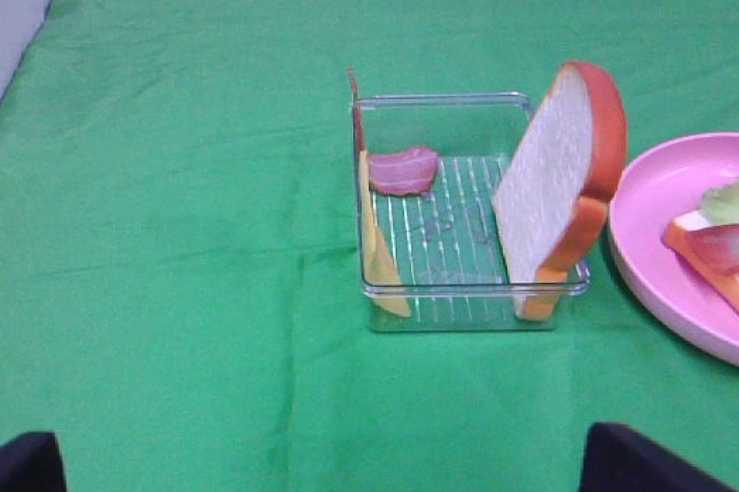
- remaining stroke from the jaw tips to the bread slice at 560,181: 0.290 m
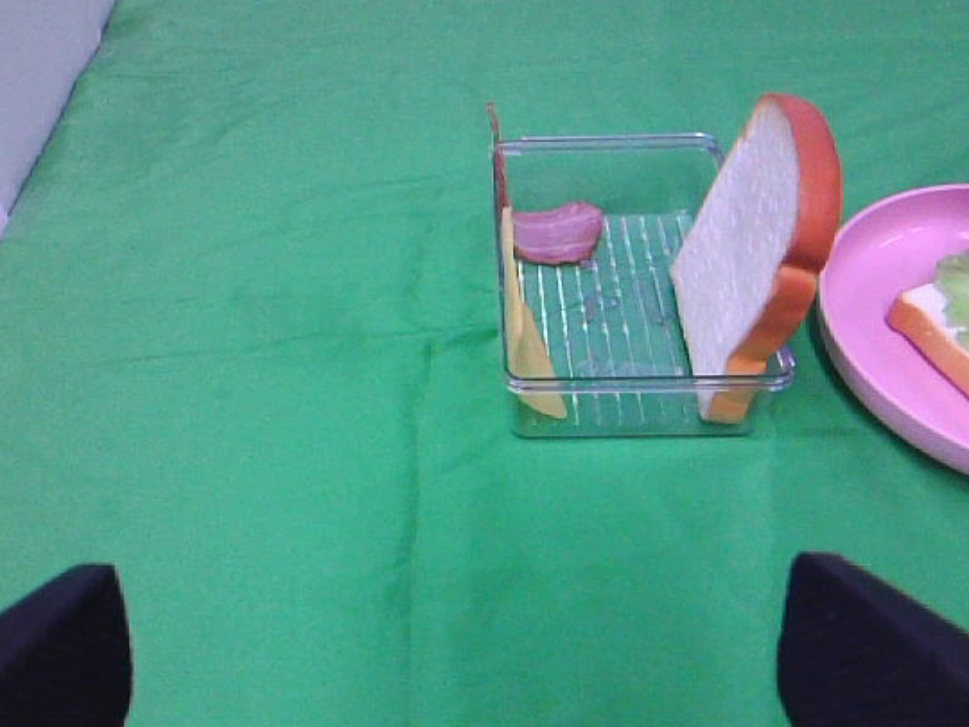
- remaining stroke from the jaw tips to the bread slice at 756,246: 0.291 m
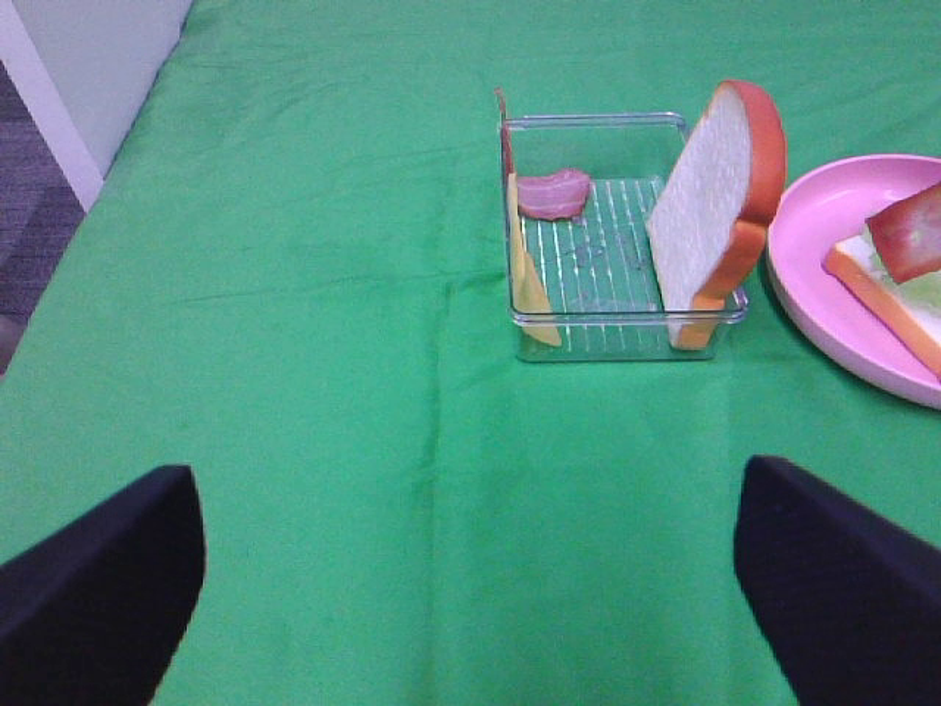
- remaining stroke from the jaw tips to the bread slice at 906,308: 0.300 m
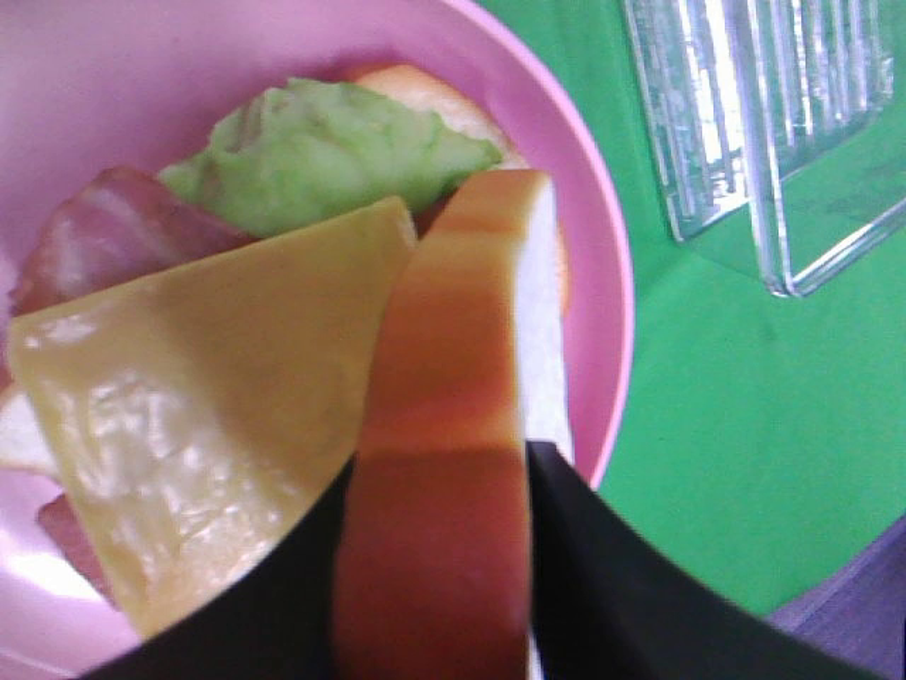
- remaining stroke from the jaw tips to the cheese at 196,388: 0.027 m
